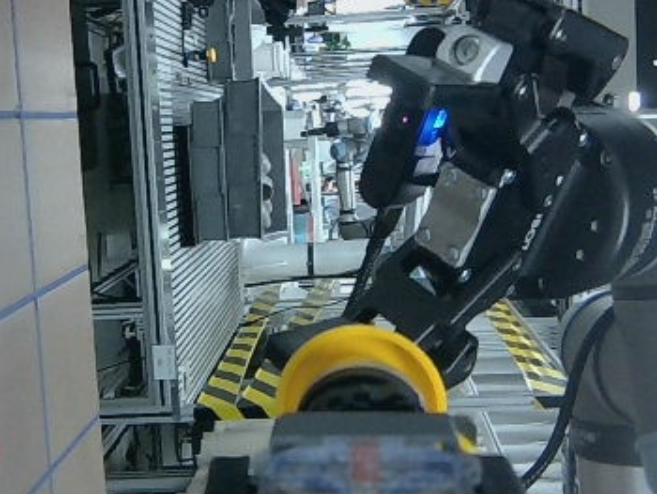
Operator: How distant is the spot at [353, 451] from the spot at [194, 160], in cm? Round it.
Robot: roughly 213 centimeters
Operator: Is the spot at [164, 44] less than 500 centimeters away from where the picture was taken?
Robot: yes
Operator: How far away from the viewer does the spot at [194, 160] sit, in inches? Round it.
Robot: roughly 88 inches
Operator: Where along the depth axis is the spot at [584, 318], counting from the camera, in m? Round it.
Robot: roughly 0.52 meters
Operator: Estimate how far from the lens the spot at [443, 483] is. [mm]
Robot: roughly 137 millimeters
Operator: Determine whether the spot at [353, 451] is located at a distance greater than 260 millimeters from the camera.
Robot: no
